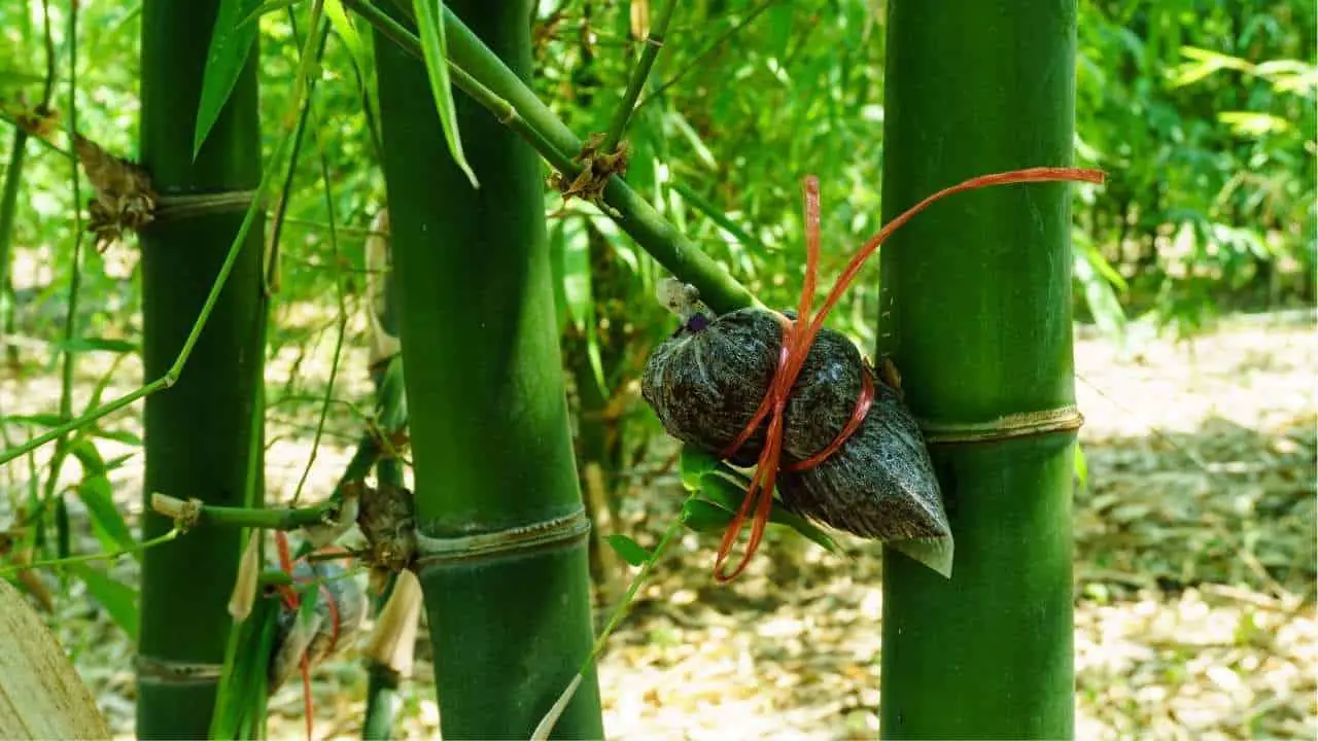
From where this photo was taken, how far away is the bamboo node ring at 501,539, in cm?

89.4cm

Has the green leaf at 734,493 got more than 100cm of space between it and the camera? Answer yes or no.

No

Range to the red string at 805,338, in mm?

814mm

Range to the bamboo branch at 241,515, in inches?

35.9in

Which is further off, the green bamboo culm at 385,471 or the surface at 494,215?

The green bamboo culm at 385,471

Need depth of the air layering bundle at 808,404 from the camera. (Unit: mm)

816mm

